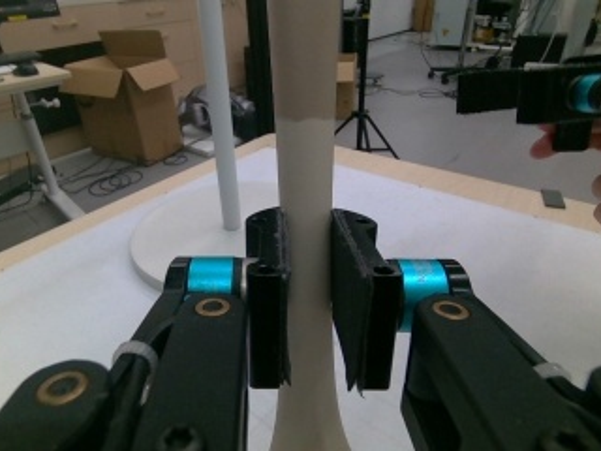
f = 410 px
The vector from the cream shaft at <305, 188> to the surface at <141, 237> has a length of 35.7 centimetres.
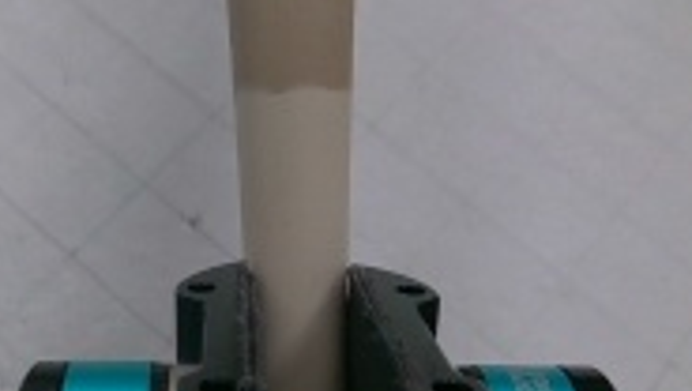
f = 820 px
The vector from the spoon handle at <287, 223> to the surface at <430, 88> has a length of 9.3 centimetres.
